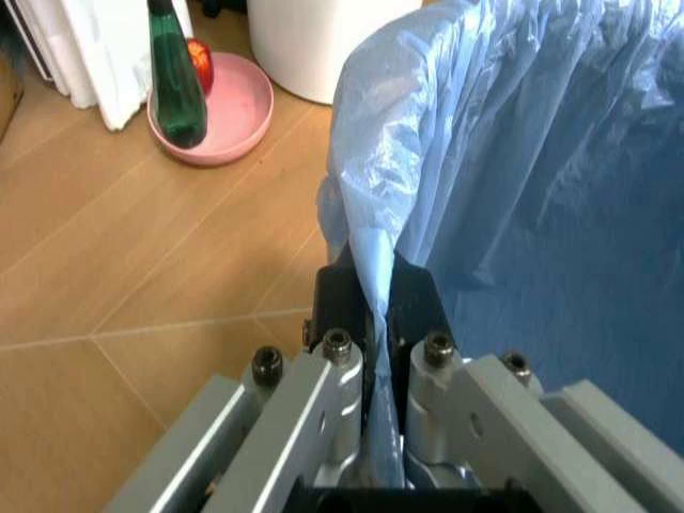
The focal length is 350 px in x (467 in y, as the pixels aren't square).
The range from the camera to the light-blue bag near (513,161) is 19.2cm.
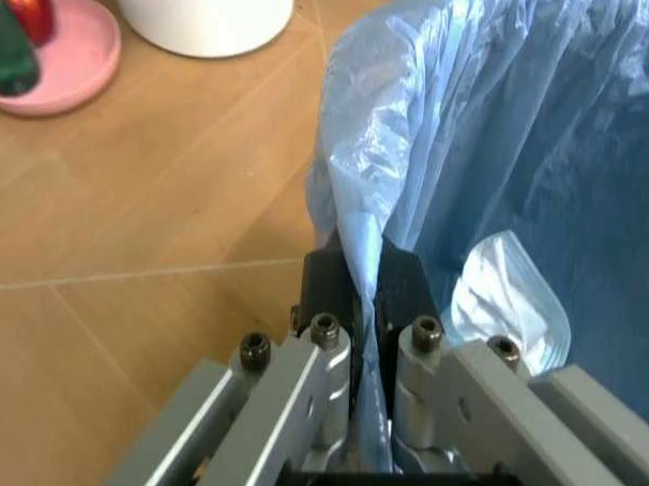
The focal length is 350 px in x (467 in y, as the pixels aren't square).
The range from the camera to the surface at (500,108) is 17.6cm.
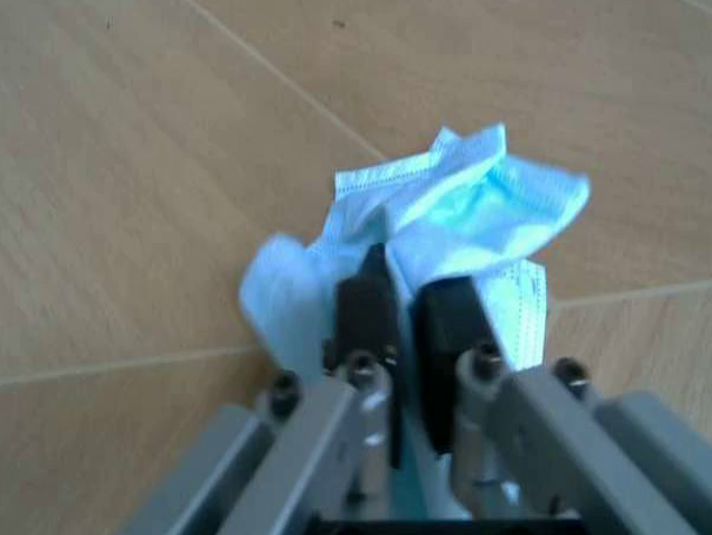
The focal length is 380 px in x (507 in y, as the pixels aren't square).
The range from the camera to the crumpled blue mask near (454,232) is 13.3cm.
